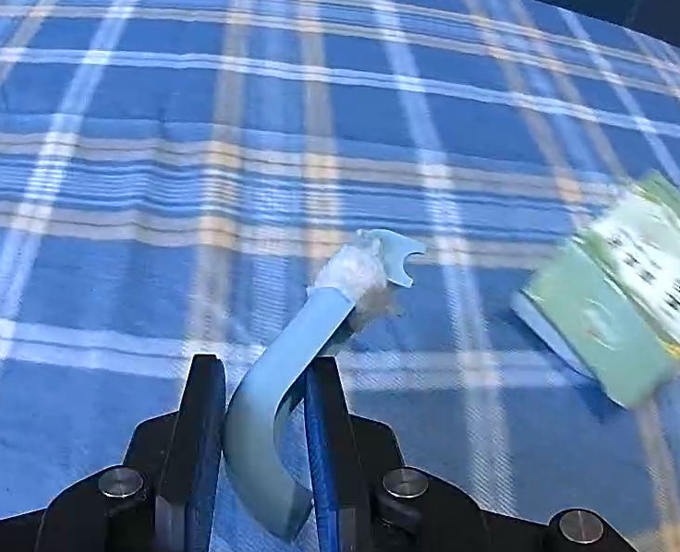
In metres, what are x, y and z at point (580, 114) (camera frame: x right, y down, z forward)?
(0.135, -0.086, 0.286)

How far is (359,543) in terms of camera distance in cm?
7.1

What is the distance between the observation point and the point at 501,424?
0.549ft

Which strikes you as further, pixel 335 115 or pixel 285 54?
pixel 285 54

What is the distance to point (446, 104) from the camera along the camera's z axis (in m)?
0.264

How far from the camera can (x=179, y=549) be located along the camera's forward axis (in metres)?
0.068

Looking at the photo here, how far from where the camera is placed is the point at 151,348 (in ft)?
0.524

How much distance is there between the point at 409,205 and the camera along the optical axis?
216mm

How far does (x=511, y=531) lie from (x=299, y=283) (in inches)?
4.73

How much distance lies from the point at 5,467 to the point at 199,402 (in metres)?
0.077

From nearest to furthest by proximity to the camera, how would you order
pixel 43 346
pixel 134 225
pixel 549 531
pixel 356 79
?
pixel 549 531
pixel 43 346
pixel 134 225
pixel 356 79

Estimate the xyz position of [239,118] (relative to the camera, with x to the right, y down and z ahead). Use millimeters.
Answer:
(-41, -66, 228)

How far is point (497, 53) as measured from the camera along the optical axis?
0.309m

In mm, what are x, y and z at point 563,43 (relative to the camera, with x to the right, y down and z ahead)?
(154, -151, 340)

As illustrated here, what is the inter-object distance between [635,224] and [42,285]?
8.33 inches

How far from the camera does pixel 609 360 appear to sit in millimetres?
170

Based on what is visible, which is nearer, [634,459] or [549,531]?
[549,531]

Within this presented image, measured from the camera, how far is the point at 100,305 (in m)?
0.164

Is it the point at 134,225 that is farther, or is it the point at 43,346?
the point at 134,225

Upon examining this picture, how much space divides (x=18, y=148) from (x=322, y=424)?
17.7 cm

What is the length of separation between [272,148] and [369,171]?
0.130ft

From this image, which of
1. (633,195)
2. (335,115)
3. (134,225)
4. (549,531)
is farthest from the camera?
(335,115)

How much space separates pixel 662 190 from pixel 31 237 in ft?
0.811
